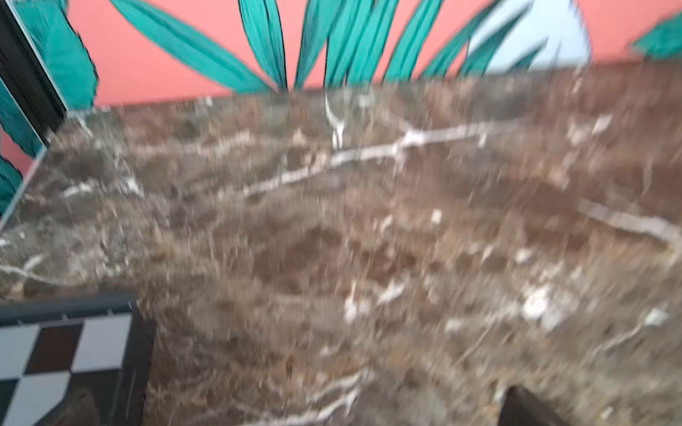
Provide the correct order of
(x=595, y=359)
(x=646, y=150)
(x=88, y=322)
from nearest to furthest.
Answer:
1. (x=88, y=322)
2. (x=595, y=359)
3. (x=646, y=150)

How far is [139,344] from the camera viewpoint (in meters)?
0.238

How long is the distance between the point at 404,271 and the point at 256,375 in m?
0.117

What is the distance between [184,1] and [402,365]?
35.9cm

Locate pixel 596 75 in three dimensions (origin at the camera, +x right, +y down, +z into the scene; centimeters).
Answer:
(25.2, -13.1, 43.4)

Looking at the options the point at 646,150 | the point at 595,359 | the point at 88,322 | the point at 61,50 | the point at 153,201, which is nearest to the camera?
the point at 88,322

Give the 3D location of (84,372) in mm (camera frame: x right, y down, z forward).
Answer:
(-138, 79, 212)

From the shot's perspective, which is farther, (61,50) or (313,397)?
(61,50)

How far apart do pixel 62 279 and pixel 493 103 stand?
1.312 feet

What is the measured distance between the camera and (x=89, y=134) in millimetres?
390

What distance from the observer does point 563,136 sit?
0.378 meters

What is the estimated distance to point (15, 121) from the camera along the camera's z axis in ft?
1.332

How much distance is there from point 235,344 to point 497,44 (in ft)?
1.305

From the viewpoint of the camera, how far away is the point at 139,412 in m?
0.232

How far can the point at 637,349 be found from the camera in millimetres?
265

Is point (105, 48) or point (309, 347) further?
point (105, 48)

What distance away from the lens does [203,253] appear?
304 mm

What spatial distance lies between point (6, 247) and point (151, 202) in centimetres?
11.6

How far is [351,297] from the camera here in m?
0.283

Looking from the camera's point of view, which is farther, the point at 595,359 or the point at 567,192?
the point at 567,192

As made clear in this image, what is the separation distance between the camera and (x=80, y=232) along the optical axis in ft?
1.036

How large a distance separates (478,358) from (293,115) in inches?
10.11

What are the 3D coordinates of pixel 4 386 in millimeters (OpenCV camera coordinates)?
(-179, 86, 206)
